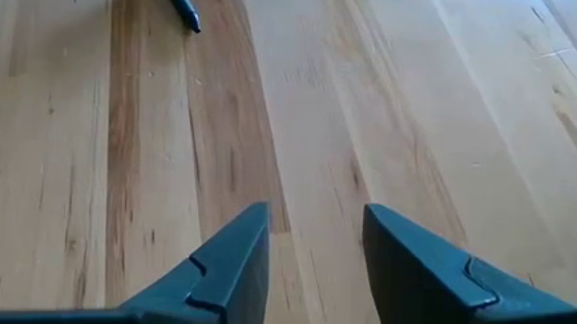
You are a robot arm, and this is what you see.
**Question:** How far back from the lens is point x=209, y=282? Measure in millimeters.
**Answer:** 66 mm

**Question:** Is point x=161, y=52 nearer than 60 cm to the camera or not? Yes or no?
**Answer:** Yes

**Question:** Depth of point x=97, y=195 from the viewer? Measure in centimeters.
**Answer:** 21.2 cm

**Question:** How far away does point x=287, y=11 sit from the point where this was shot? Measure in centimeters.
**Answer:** 29.0 cm

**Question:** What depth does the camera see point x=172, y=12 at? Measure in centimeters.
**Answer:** 27.9 cm

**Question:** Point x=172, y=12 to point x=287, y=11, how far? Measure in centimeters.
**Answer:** 7.7 cm

